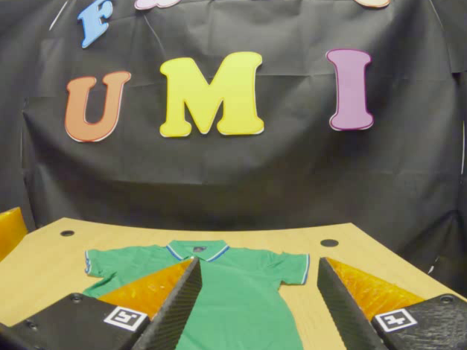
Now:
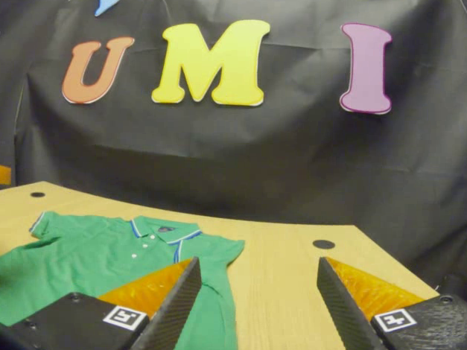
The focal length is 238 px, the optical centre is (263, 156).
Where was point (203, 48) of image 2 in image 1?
[203, 83]
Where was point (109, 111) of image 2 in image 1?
[119, 147]
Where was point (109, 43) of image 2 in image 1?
[105, 78]
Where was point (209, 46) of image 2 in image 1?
[208, 80]
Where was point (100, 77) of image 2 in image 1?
[103, 114]
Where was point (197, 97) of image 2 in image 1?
[204, 130]
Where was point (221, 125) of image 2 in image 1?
[229, 153]
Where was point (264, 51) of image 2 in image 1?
[259, 83]
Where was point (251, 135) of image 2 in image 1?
[257, 160]
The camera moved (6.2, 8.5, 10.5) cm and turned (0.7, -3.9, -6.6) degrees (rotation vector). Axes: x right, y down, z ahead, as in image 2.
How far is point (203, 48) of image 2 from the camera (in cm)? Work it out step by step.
In image 1: (203, 83)
Lens distortion: too large to triangulate
Depth by eye ≈ 63.9 cm
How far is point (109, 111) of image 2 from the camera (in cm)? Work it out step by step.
In image 1: (119, 147)
Lens distortion: too large to triangulate
Depth by eye ≈ 64.2 cm
